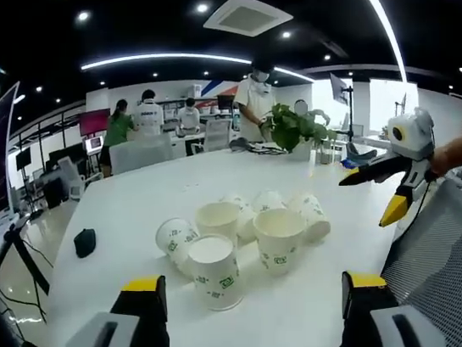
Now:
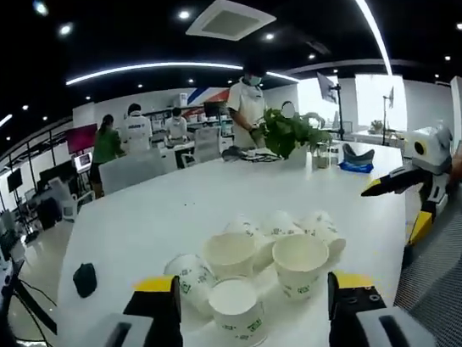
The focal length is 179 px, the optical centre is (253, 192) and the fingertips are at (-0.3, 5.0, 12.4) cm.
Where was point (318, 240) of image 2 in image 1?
[299, 216]
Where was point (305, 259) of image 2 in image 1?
[283, 228]
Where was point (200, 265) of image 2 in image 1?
[189, 229]
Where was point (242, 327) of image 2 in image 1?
[214, 280]
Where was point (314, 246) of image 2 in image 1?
[293, 218]
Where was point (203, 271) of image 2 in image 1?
[191, 233]
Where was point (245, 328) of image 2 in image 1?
[217, 283]
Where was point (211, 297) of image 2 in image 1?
[190, 248]
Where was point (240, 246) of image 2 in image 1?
[225, 211]
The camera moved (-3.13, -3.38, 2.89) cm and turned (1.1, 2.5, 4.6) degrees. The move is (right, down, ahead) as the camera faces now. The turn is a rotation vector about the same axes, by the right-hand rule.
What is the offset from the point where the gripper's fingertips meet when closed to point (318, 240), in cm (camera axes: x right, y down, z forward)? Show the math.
In image 1: (299, 216)
Lens distortion: too large to triangulate
Estimated depth: about 23.0 cm
Right of the camera: about 9.0 cm
Down from the camera: about 6.6 cm
From the fingertips = (right, down, depth) - fingertips = (9.0, 6.6, 23.0) - (-0.3, 5.0, 12.4) = (9.3, 1.6, 10.6) cm
Between the fingers? no
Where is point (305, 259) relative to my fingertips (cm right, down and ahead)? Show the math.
In image 1: (283, 228)
Lens distortion: too large to triangulate
Estimated depth: about 23.1 cm
Right of the camera: about 7.3 cm
Down from the camera: about 9.3 cm
From the fingertips = (right, down, depth) - fingertips = (7.3, 9.3, 23.1) - (-0.3, 5.0, 12.4) = (7.6, 4.3, 10.7) cm
Between the fingers? no
